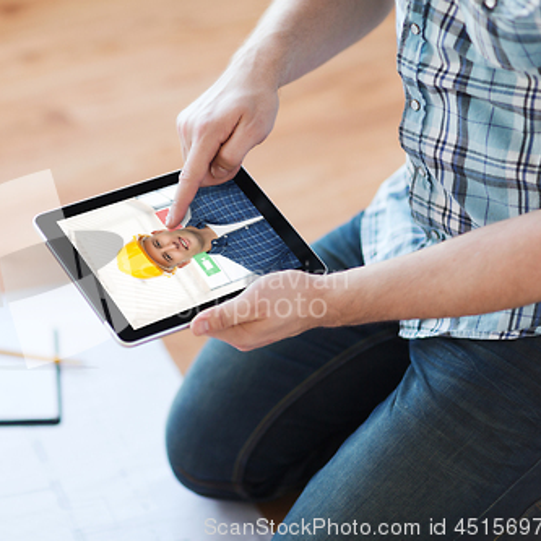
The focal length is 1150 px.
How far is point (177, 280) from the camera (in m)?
1.149
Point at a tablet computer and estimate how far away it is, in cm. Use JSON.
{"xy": [164, 257], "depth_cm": 116.9}
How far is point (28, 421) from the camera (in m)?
1.406
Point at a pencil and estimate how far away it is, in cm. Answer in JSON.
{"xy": [17, 354], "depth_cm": 147.5}
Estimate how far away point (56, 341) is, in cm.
147.8
